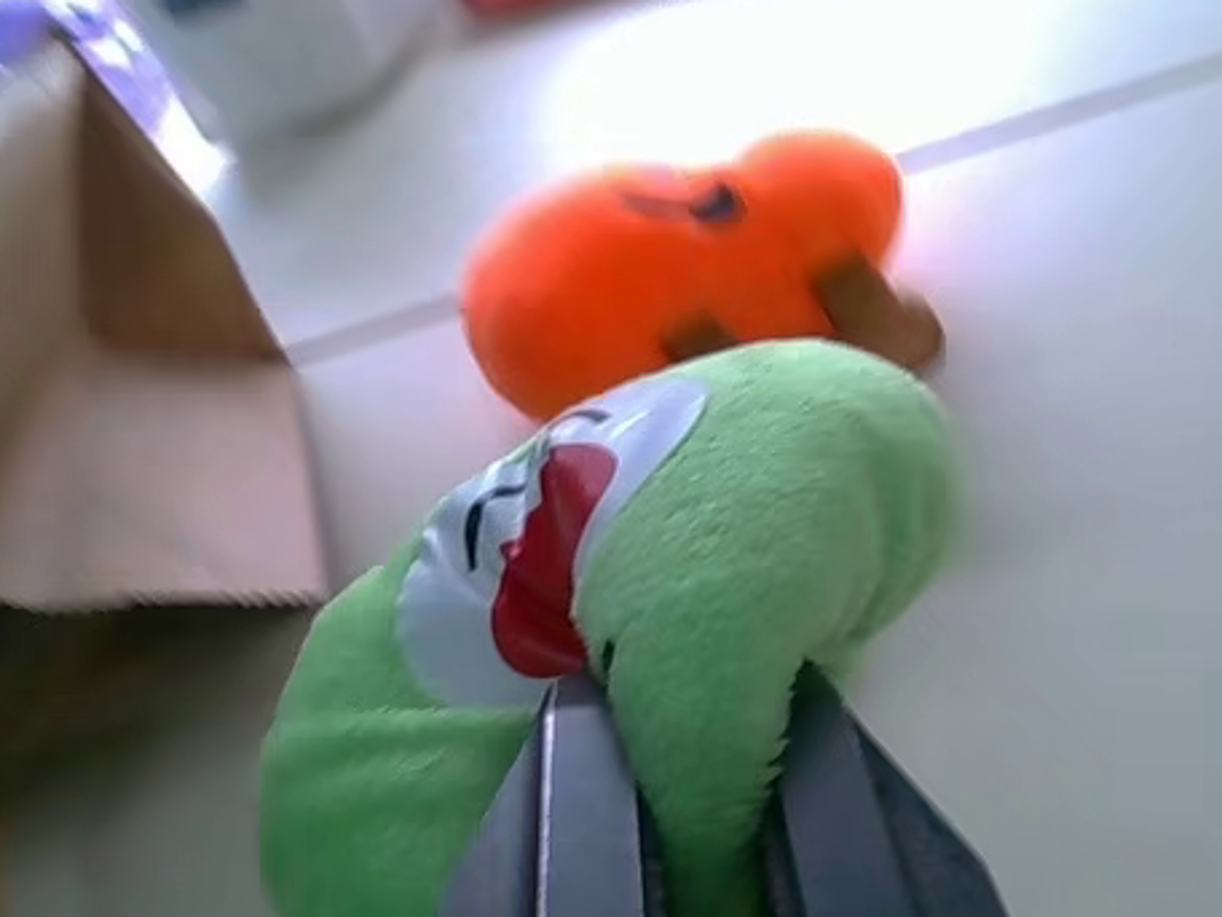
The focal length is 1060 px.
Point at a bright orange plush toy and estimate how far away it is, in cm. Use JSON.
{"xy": [631, 272], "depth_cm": 21.1}
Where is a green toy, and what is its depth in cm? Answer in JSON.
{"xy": [714, 529], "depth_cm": 8.3}
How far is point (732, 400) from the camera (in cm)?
9.7
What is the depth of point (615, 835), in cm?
6.8
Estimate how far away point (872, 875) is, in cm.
6.5
